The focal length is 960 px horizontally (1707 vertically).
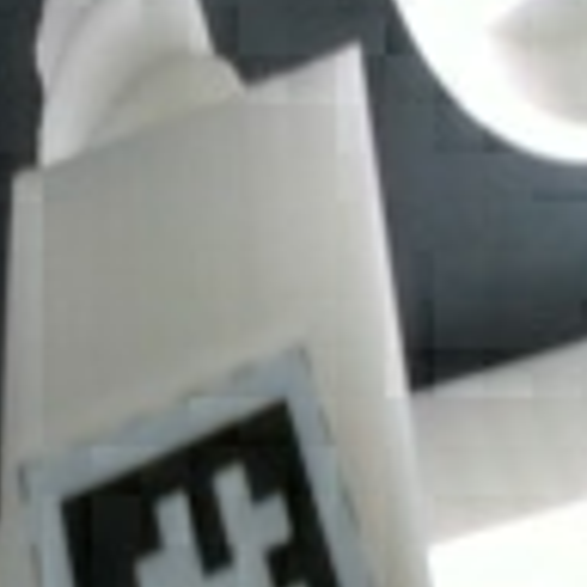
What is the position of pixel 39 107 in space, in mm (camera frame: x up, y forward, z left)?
(21, 188, 50)

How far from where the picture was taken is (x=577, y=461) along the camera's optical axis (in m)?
0.21

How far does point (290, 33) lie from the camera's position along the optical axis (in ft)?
0.64

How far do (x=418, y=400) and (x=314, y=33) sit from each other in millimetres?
58

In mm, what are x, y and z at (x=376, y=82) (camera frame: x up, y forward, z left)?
(24, 203, -16)

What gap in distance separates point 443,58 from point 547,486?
0.217ft

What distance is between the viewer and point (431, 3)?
16.6cm

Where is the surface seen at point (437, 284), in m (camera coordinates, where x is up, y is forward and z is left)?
(0.001, 0.220, -0.031)

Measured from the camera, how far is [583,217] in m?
0.22

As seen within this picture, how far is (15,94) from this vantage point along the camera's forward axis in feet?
0.61

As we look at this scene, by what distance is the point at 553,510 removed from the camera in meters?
0.20

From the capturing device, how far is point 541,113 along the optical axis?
178 mm

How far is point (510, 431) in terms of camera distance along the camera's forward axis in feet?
0.72

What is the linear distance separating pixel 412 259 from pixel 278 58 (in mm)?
42

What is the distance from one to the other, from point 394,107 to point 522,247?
0.04 meters

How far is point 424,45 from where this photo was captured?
0.547 feet
